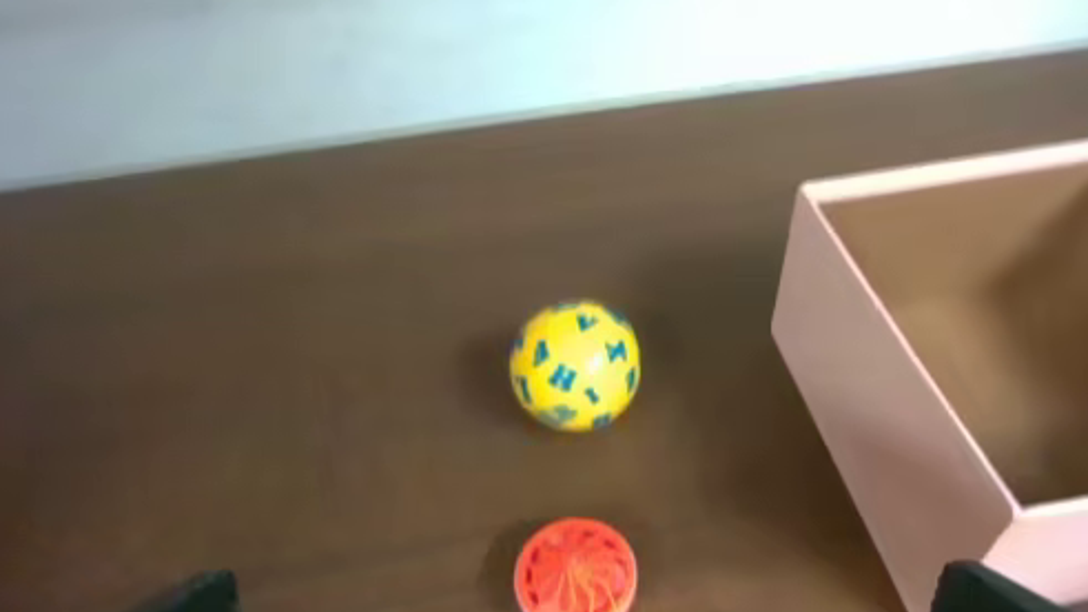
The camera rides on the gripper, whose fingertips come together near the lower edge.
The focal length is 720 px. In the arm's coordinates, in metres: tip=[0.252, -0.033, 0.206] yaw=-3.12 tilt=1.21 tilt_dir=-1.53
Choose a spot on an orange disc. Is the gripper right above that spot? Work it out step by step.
Orange disc: pixel (577, 568)
Going straight down, the gripper lands: below the image
Offset right in the image: about -0.016 m
Offset up in the image: about 0.098 m
Image right, in the arm's axes = (cos(yaw), sin(yaw)) = (cos(-3.12), sin(-3.12)) = (-1.000, -0.022)
Image up, in the arm's axes = (-sin(yaw), cos(yaw)) = (0.022, -1.000)
Move = offset right * image right + offset up * image up = -0.016 * (-1.000, -0.022) + 0.098 * (0.022, -1.000) = (0.018, -0.098) m
Target = tip + move = (0.252, -0.033) + (0.018, -0.098) = (0.270, -0.131) m
Distance to move = sqrt(0.018^2 + (-0.098)^2) = 0.100 m
Lined up (within 0.02 m)? 0.100 >= 0.02, so no
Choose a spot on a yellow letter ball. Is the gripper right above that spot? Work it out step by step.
Yellow letter ball: pixel (577, 347)
Going straight down, the gripper lands: below the image
Offset right in the image: about -0.015 m
Offset up in the image: about 0.191 m
Image right, in the arm's axes = (cos(yaw), sin(yaw)) = (cos(-3.12), sin(-3.12)) = (-1.000, -0.022)
Image up, in the arm's axes = (-sin(yaw), cos(yaw)) = (0.022, -1.000)
Move = offset right * image right + offset up * image up = -0.015 * (-1.000, -0.022) + 0.191 * (0.022, -1.000) = (0.019, -0.191) m
Target = tip + move = (0.252, -0.033) + (0.019, -0.191) = (0.271, -0.224) m
Distance to move = sqrt(0.019^2 + (-0.191)^2) = 0.192 m
Lined up (within 0.02 m)? 0.192 >= 0.02, so no
